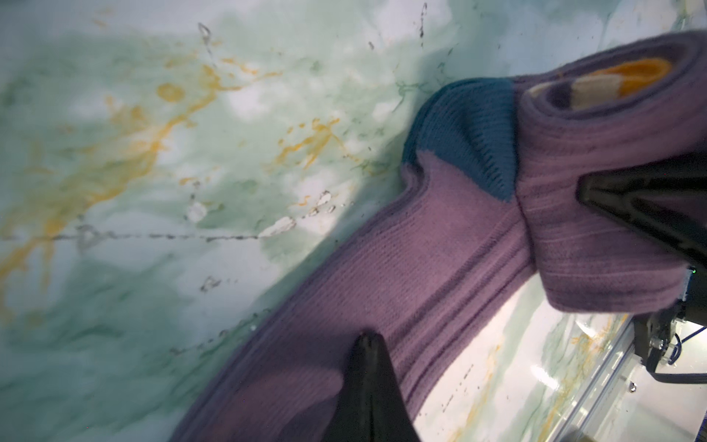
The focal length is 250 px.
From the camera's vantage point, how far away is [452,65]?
105mm

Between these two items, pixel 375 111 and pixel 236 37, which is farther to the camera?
pixel 375 111

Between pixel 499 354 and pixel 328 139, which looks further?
pixel 499 354

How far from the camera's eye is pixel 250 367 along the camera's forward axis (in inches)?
2.98

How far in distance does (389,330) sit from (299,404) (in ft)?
0.13

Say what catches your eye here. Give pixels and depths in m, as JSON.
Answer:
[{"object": "fabric", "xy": [421, 267], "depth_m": 0.097}]

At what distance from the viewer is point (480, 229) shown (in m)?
0.10

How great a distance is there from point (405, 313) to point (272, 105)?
8.4cm

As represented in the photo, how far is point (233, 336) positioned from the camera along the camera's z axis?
0.08 metres

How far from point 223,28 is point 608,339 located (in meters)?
0.35

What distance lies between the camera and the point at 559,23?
0.14 m

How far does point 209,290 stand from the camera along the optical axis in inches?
2.84

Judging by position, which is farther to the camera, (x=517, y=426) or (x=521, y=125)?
(x=517, y=426)

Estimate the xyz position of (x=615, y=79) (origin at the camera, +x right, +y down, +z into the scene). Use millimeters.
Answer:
(71, -33, 71)

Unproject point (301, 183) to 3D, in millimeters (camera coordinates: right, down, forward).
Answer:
(-22, -6, 81)

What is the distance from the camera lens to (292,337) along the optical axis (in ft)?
0.26

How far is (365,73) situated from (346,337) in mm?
88

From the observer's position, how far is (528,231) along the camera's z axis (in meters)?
0.11
